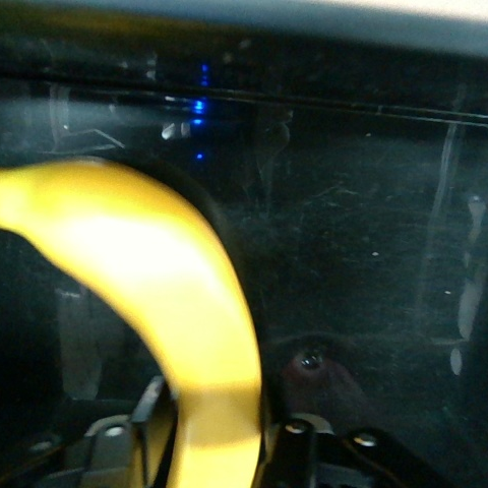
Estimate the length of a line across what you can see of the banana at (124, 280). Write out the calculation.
Real size ≈ 11.3 cm
Edge pixels: (24, 166), (260, 437)
Apparent size = sqrt((260 - 24)^2 + (437 - 166)^2) = 359 px
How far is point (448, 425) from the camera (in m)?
0.21
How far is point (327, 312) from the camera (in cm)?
17.5
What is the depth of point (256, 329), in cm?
17.6
